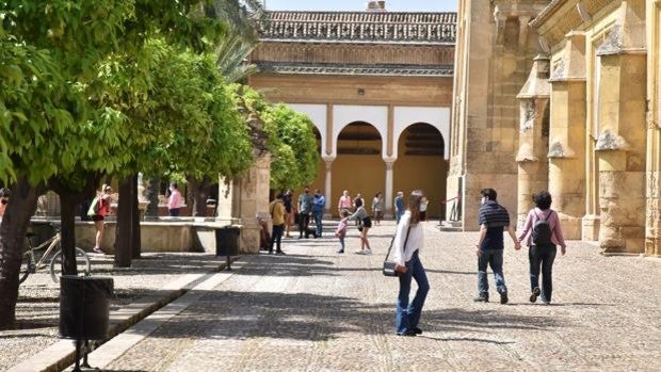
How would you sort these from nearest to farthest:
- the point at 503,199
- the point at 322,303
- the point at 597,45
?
the point at 322,303
the point at 597,45
the point at 503,199

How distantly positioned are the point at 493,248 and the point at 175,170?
11.1 metres

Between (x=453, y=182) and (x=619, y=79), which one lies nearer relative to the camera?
(x=619, y=79)

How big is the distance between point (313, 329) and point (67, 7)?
509 centimetres

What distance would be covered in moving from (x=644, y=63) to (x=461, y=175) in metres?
21.1

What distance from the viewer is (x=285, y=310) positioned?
1448 centimetres

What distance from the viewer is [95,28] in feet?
27.9

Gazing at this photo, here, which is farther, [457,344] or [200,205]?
[200,205]

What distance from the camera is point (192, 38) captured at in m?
9.83

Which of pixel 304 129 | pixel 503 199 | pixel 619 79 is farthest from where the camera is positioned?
pixel 304 129

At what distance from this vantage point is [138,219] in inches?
995

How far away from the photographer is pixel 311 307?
1495cm

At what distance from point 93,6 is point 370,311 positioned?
675 cm

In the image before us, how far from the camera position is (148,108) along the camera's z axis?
14859 millimetres

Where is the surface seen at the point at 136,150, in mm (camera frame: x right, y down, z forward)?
(-2418, -440, 16969)

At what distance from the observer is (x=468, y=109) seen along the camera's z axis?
4359cm

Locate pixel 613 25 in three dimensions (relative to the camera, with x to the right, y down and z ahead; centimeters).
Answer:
(579, -329, 2777)

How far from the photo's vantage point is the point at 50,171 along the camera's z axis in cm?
862

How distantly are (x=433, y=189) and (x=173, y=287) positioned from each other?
52158 mm

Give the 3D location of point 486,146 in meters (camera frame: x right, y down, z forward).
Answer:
(4.97, -1.26, 43.22)

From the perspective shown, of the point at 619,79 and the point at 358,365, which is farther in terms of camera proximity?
the point at 619,79

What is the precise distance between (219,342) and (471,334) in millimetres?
2323

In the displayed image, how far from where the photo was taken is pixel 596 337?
11953 mm
